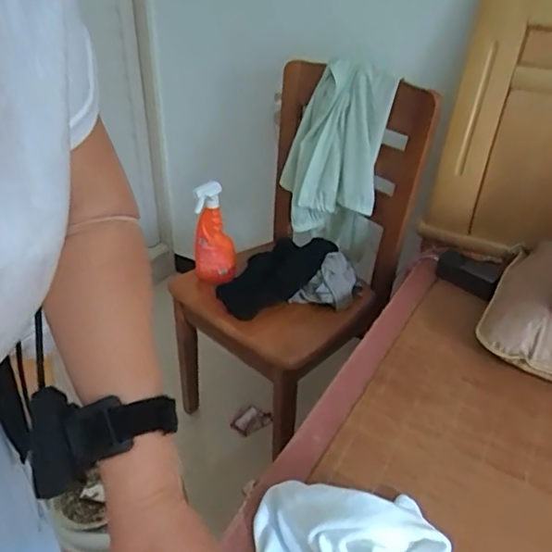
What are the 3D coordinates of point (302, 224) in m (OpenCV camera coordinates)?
(0.068, -0.132, 1.438)

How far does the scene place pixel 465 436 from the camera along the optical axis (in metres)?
0.909

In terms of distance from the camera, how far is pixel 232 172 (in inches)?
67.84

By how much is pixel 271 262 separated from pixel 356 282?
213 millimetres

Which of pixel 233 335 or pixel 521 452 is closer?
pixel 521 452

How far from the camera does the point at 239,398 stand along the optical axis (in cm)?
160.4

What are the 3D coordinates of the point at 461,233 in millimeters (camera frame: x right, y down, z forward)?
(454, -103, 1366)

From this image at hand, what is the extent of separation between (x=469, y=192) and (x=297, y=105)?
46.7 cm

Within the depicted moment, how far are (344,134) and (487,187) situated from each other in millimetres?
362

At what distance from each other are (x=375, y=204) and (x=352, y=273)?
6.89 inches

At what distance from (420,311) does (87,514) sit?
73.9 centimetres

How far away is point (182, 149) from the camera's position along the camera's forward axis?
1714 millimetres

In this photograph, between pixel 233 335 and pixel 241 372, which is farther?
pixel 241 372

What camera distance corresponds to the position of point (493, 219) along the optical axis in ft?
4.348

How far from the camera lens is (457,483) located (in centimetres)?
82.2

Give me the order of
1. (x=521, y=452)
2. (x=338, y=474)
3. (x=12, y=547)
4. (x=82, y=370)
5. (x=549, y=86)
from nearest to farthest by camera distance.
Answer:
(x=82, y=370) → (x=12, y=547) → (x=338, y=474) → (x=521, y=452) → (x=549, y=86)

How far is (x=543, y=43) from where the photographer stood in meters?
1.121

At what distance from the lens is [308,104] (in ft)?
4.429

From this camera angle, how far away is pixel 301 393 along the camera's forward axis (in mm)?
1232

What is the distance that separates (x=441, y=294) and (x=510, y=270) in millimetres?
146

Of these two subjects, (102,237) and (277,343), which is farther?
(277,343)

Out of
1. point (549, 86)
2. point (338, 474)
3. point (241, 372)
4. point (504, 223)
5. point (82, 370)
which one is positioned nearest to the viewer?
point (82, 370)

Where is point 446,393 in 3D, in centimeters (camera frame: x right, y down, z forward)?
(29.8, 20.4, 97.4)
